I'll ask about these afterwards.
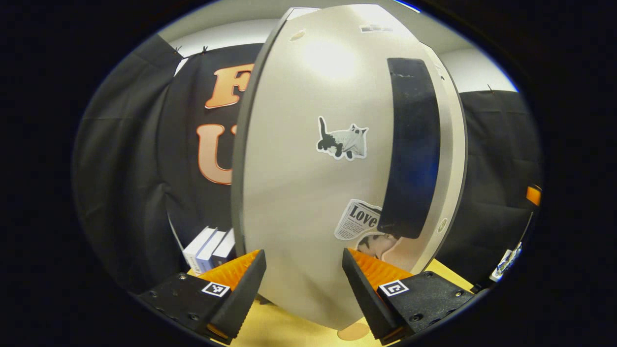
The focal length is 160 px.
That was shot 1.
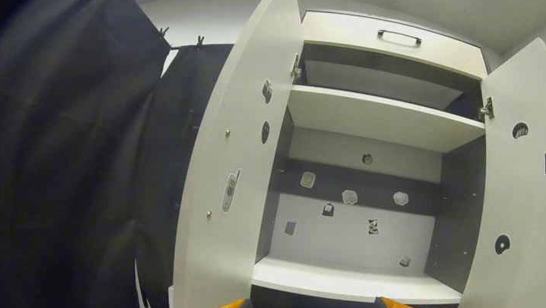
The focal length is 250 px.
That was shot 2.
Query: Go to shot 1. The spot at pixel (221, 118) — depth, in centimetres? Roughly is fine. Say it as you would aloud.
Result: Sixty-two centimetres.
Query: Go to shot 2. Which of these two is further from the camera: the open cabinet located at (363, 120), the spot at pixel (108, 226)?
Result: The spot at pixel (108, 226).
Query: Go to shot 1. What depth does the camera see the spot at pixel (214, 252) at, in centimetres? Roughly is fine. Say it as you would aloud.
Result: Twenty-six centimetres.
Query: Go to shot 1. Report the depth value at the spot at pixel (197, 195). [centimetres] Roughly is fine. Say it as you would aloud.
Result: Sixty-five centimetres.
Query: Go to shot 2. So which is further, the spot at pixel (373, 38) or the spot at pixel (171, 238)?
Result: The spot at pixel (171, 238).
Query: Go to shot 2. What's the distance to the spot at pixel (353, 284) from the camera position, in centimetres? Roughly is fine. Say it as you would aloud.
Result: Forty-five centimetres.
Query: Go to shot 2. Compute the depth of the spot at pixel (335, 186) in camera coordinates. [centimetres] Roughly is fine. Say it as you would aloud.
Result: Seventy-one centimetres.
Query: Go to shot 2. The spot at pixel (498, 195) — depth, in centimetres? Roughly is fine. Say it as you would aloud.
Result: Thirty-two centimetres.
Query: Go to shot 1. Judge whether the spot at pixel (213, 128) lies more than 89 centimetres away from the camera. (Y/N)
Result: N.
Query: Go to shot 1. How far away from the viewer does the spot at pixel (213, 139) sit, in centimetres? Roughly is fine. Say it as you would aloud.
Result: Sixty-three centimetres.
